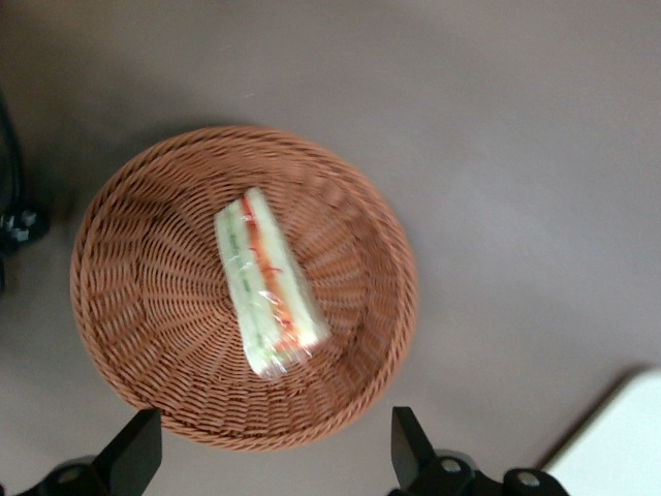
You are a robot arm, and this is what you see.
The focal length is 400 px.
[request] Is the surface at [385, 461] farther from the camera than the surface at [520, 66]?
[reply] yes
[request] Estimate how far from the lens the surface at [35, 230] is.
[reply] 34.6cm
[request] I need to know: is the surface at [66, 369] over 60cm from the camera?
[reply] no
